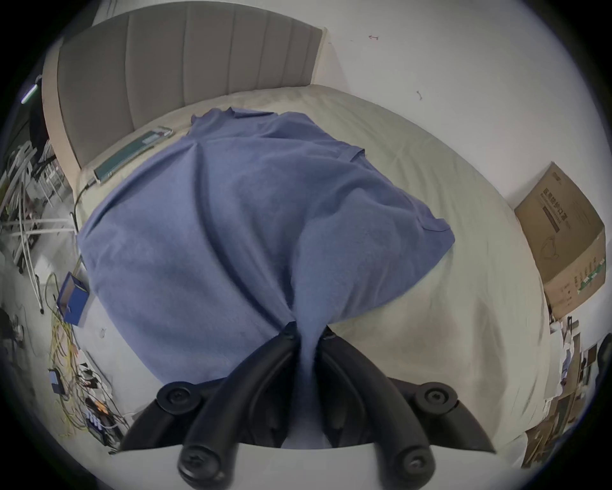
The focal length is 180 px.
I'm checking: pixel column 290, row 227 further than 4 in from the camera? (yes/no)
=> Yes
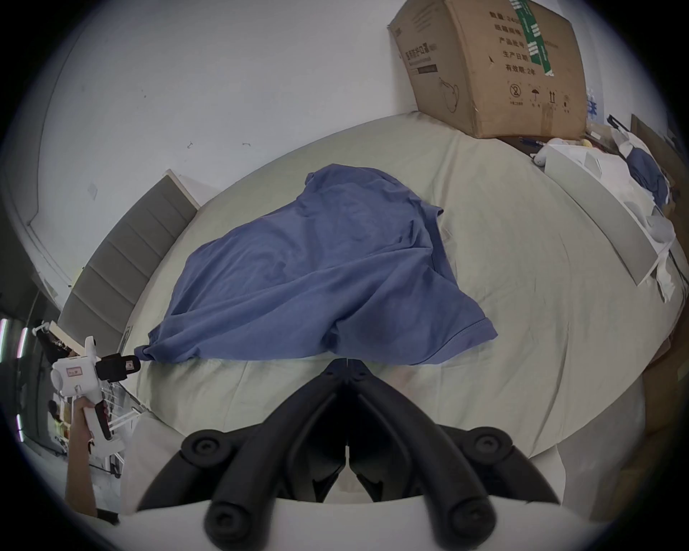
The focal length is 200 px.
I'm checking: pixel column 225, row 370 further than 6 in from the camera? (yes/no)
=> Yes
